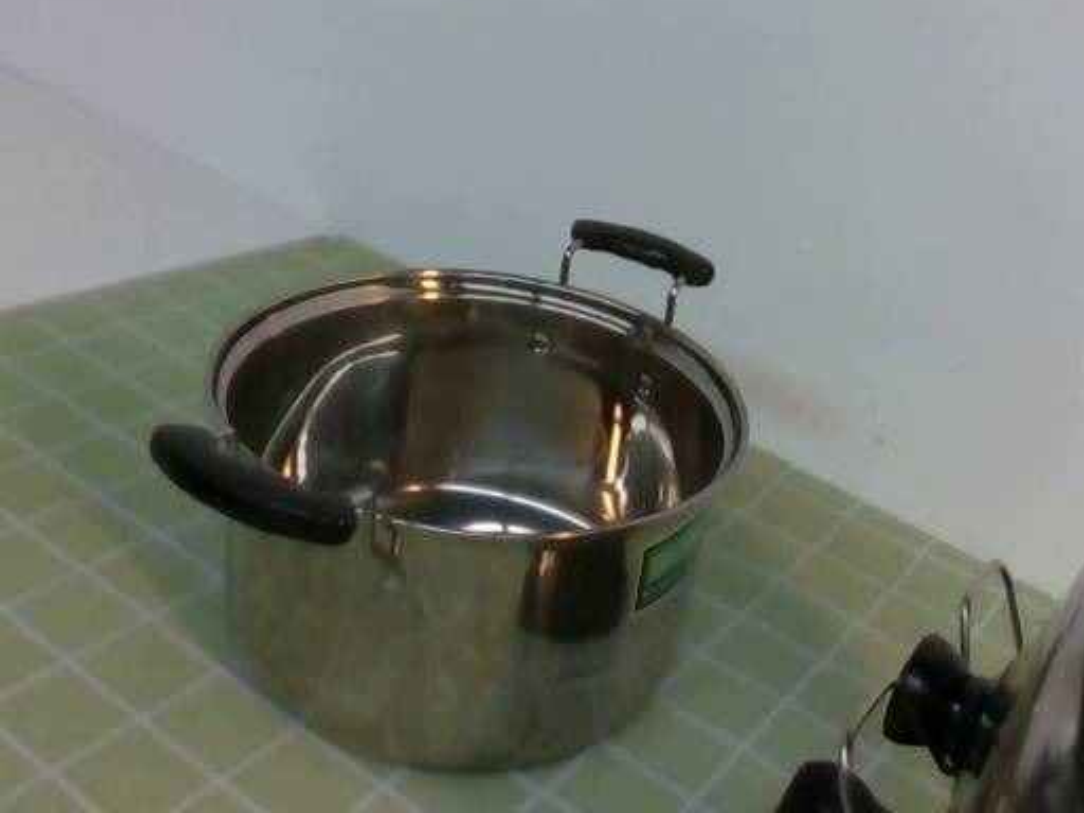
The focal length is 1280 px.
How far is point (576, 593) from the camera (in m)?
0.482
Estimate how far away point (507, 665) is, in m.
0.493
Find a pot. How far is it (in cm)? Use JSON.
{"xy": [462, 468], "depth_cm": 66.5}
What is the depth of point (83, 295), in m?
0.786
